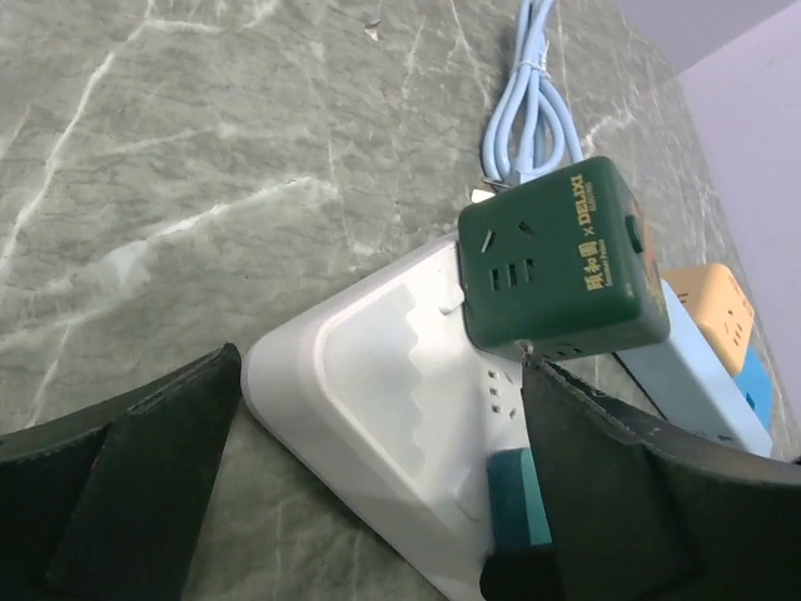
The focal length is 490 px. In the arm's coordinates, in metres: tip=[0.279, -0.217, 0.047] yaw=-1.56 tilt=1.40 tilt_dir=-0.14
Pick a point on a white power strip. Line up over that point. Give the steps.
White power strip: at (376, 401)
Spot straight below the gripper: (379, 361)
Gap right in the picture ≈ -0.008 m
Gap up in the picture ≈ -0.015 m
Picture right, in the arm's axes = (cos(yaw), sin(yaw)) = (cos(-1.56), sin(-1.56)) = (0.011, -1.000)
Picture up, in the arm's axes = (-sin(yaw), cos(yaw)) = (1.000, 0.011)
Move = gap right × picture right + gap up × picture up = -0.008 × (0.011, -1.000) + (-0.015) × (1.000, 0.011) = (-0.015, 0.008) m
Target = tip + move = (0.279, -0.217) + (-0.015, 0.008) = (0.264, -0.209) m
Distance to move = √((-0.015)² + 0.008²) = 0.017 m
Lined up to begin with (within 0.02 m)? 0.017 < 0.02, so yes
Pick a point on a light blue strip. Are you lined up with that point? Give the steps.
Light blue strip: at (701, 388)
Spot straight below the gripper: (379, 361)
Gap right in the picture ≈ 0.240 m
Gap up in the picture ≈ 0.038 m (measured in the arm's xy plane; from this camera angle, the point appears below the landing spot)
Picture right, in the arm's axes = (cos(yaw), sin(yaw)) = (cos(-1.56), sin(-1.56)) = (0.011, -1.000)
Picture up, in the arm's axes = (-sin(yaw), cos(yaw)) = (1.000, 0.011)
Move = gap right × picture right + gap up × picture up = 0.240 × (0.011, -1.000) + 0.038 × (1.000, 0.011) = (0.041, -0.240) m
Target = tip + move = (0.279, -0.217) + (0.041, -0.240) = (0.320, -0.457) m
Distance to move = √(0.041² + (-0.240)²) = 0.243 m
Lined up (within 0.02 m)? 0.243 ≥ 0.02, so no
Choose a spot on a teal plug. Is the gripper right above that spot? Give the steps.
Teal plug: at (516, 495)
Spot straight below the gripper: (379, 361)
Gap right in the picture ≈ 0.045 m
Gap up in the picture ≈ -0.035 m
Picture right, in the arm's axes = (cos(yaw), sin(yaw)) = (cos(-1.56), sin(-1.56)) = (0.011, -1.000)
Picture up, in the arm's axes = (-sin(yaw), cos(yaw)) = (1.000, 0.011)
Move = gap right × picture right + gap up × picture up = 0.045 × (0.011, -1.000) + (-0.035) × (1.000, 0.011) = (-0.035, -0.045) m
Target = tip + move = (0.279, -0.217) + (-0.035, -0.045) = (0.244, -0.262) m
Distance to move = √((-0.035)² + (-0.045)²) = 0.057 m
Lined up (within 0.02 m)? 0.057 ≥ 0.02, so no
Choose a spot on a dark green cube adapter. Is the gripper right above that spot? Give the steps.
Dark green cube adapter: at (557, 269)
Spot straight below the gripper: (379, 361)
Gap right in the picture ≈ 0.035 m
Gap up in the picture ≈ 0.028 m
Picture right, in the arm's axes = (cos(yaw), sin(yaw)) = (cos(-1.56), sin(-1.56)) = (0.011, -1.000)
Picture up, in the arm's axes = (-sin(yaw), cos(yaw)) = (1.000, 0.011)
Move = gap right × picture right + gap up × picture up = 0.035 × (0.011, -1.000) + 0.028 × (1.000, 0.011) = (0.028, -0.035) m
Target = tip + move = (0.279, -0.217) + (0.028, -0.035) = (0.307, -0.252) m
Distance to move = √(0.028² + (-0.035)²) = 0.045 m
Lined up (within 0.02 m)? 0.045 ≥ 0.02, so no
